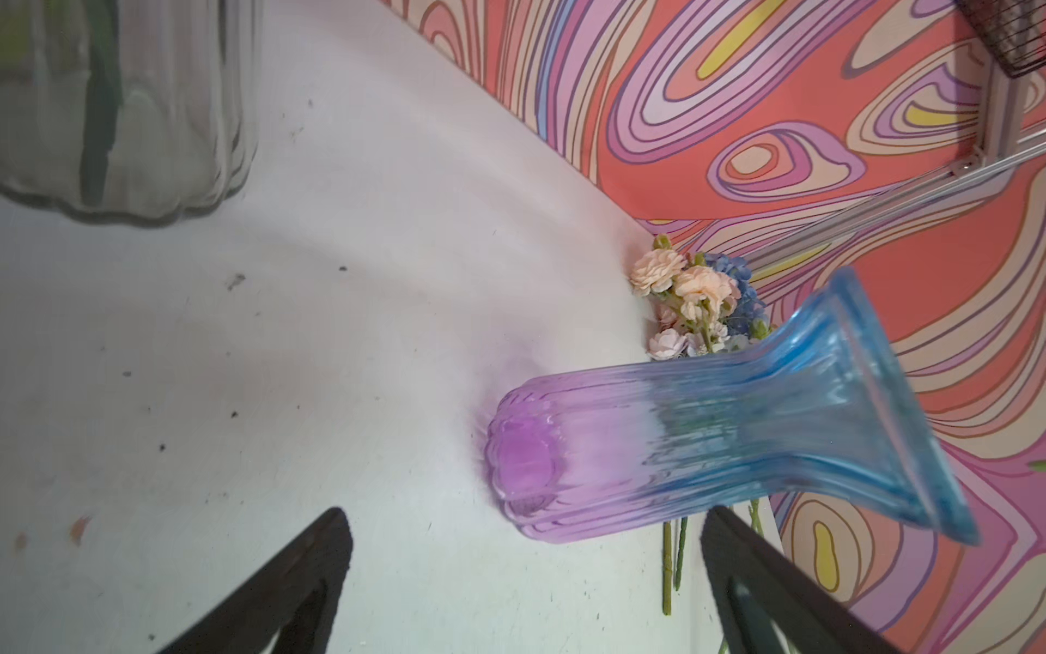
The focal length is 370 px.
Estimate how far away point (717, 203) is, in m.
0.665
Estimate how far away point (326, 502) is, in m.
0.185
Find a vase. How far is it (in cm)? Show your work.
Position in the image: (619, 448)
Edges: (536, 538), (917, 402)
Size in pixels = sqrt((917 - 536)^2 + (538 - 402)^2) = 405 px
Real size: about 20.0 cm
Depth = focal length * real size / size in pixels = 370 * 20.0 / 405 = 18.3 cm
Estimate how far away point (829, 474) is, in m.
0.135
